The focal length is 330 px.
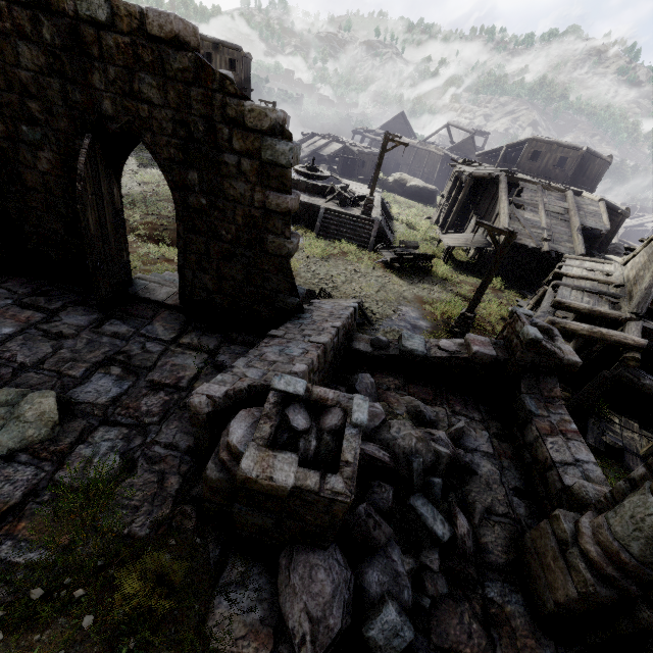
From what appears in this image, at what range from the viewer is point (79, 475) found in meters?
4.61

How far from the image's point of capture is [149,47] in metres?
5.81

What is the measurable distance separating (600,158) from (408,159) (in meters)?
23.6

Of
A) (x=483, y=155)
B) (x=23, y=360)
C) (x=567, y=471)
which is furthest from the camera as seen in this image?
(x=483, y=155)

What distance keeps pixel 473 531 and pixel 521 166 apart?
121 feet

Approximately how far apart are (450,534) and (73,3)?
1087cm

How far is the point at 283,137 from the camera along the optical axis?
6.25 metres

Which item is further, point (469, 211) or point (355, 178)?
point (355, 178)

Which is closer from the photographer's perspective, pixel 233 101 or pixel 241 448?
pixel 241 448

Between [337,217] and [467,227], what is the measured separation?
1278cm

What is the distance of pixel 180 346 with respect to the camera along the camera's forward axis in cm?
765

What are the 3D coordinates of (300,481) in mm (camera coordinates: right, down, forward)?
(-295, 1754, 3705)

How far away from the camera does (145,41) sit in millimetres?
5773

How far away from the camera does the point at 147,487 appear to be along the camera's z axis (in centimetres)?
496

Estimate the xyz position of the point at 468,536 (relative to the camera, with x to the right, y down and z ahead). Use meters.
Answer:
(2.25, 3.32, 5.17)

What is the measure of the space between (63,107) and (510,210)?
76.6 ft

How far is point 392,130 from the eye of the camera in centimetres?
5356

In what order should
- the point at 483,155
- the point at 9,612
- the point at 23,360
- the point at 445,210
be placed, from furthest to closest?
the point at 483,155, the point at 445,210, the point at 23,360, the point at 9,612

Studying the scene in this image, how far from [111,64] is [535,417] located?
1085 cm

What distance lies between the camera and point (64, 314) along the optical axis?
301 inches

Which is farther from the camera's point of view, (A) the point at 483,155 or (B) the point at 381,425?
(A) the point at 483,155

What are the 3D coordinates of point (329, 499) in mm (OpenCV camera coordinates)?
(29, 1942, 3666)

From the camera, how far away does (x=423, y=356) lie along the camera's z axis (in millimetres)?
8328
